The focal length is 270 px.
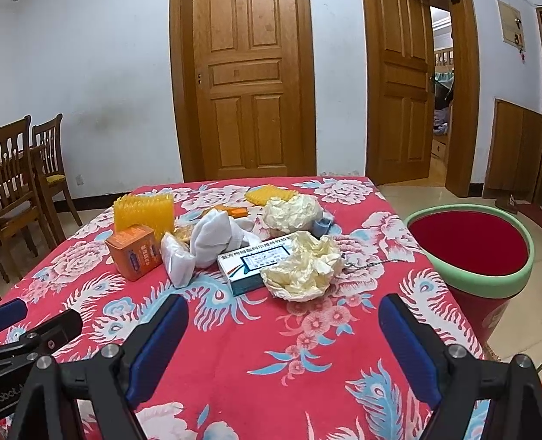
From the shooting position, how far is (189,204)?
18.35 inches

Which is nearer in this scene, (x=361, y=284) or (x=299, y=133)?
(x=361, y=284)

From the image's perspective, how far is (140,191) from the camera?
0.580 m

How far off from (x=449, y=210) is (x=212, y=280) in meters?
0.447

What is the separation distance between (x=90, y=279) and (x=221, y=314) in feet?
0.610

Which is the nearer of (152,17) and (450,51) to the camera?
(152,17)

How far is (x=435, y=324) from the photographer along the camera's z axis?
181 millimetres

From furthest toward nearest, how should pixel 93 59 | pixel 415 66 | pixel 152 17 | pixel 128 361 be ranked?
pixel 415 66, pixel 93 59, pixel 152 17, pixel 128 361

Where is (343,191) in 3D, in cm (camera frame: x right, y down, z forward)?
(13.4, -5.3, 48.0)

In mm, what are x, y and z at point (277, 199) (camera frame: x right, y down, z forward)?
(7, -25, 318)

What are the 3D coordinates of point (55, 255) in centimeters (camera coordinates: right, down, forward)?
(-35.0, 5.5, 32.0)

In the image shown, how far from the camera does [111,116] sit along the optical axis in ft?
5.557

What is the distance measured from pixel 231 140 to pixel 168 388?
198.0 cm

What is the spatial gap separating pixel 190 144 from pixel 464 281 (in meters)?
1.882

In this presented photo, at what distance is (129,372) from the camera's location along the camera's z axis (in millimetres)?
63

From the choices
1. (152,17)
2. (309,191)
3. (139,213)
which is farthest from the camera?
(152,17)

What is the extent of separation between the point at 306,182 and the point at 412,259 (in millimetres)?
309

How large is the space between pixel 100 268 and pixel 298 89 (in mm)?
1822

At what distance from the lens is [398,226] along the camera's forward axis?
1.124 feet

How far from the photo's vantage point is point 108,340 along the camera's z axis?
185 millimetres

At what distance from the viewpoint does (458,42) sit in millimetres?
1368

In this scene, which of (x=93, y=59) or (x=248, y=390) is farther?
(x=93, y=59)

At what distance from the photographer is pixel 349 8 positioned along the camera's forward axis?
4.222 feet
